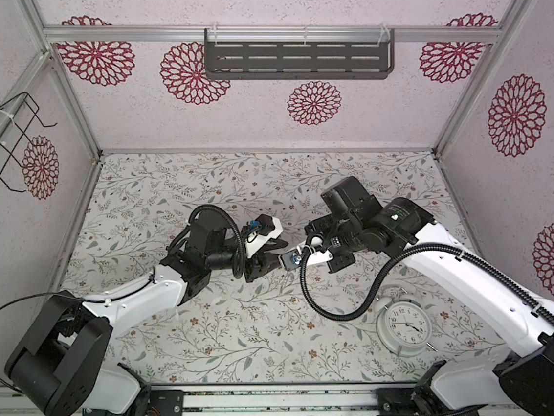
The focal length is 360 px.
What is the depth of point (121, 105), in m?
1.144
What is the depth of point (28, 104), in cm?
85.2
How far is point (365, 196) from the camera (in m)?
0.582
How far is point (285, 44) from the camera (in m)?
0.956
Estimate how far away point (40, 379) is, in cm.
43.1
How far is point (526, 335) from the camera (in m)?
0.417
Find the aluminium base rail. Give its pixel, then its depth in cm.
(217, 410), 77.0 cm
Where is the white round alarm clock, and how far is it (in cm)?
(404, 328), 82.6 cm
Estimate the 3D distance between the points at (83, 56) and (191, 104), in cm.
32.4
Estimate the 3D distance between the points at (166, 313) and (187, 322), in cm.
5.7
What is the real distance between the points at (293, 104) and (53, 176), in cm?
74.3
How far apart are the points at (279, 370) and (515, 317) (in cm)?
52.2
